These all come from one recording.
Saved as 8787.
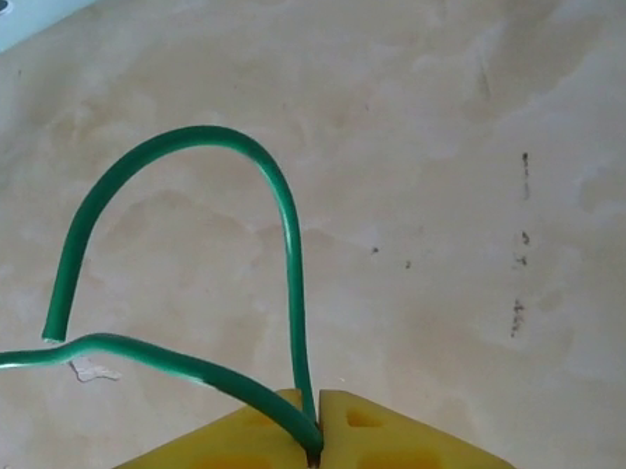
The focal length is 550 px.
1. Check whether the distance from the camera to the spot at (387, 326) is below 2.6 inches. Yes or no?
No
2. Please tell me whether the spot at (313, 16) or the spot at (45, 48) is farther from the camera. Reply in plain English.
the spot at (45, 48)
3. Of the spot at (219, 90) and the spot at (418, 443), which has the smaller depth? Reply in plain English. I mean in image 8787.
That would be the spot at (418, 443).
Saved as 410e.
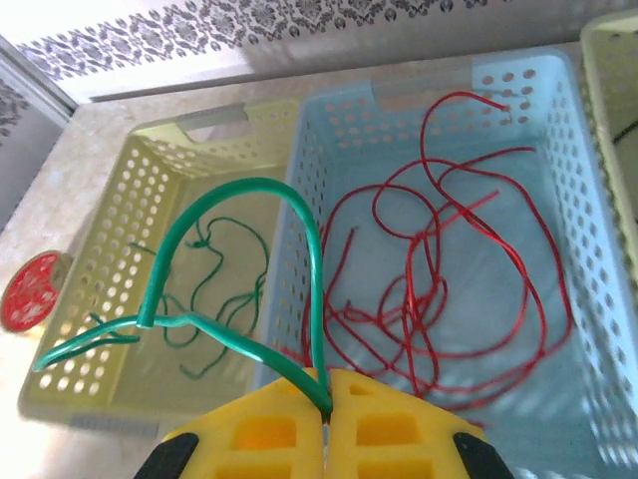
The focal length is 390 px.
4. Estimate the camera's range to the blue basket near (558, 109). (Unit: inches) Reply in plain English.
Looks like 11.3 inches.
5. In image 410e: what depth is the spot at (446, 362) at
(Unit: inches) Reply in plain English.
Around 11.4 inches.
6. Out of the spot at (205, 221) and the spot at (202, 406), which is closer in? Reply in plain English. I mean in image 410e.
The nearer one is the spot at (202, 406).
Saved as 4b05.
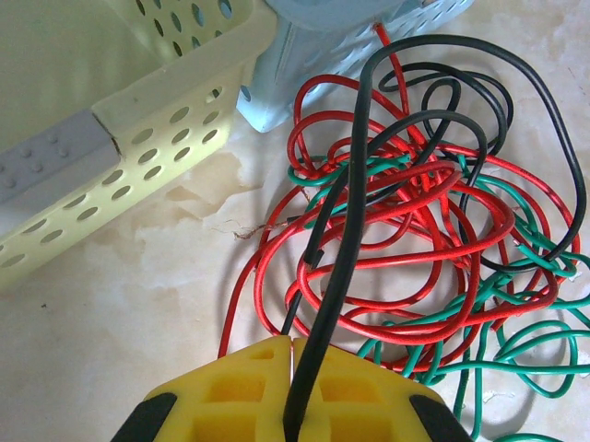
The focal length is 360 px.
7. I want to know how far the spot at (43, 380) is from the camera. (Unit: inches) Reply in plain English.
About 5.5 inches from the camera.
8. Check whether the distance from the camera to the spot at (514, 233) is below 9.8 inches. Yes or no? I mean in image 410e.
No
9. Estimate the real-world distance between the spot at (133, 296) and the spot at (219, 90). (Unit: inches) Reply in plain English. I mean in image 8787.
Around 2.3 inches, point to point.
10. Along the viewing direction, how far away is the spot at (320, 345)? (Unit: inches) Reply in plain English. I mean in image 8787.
It's 5.1 inches away.
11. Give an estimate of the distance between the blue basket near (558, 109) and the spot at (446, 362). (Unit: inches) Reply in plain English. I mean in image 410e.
approx 8.0 inches
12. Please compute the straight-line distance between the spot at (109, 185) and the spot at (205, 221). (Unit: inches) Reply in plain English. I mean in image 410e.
The distance is about 4.0 inches.
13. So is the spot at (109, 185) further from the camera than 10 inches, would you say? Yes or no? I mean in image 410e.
Yes
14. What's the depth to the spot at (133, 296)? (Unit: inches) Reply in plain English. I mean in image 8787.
That's 5.8 inches.
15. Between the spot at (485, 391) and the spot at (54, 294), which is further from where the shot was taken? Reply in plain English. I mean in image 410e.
The spot at (54, 294) is the more distant one.
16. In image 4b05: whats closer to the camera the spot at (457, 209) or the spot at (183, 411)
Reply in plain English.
The spot at (183, 411) is closer.
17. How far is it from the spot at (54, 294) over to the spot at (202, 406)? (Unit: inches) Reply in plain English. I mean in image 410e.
Just about 8.4 inches.
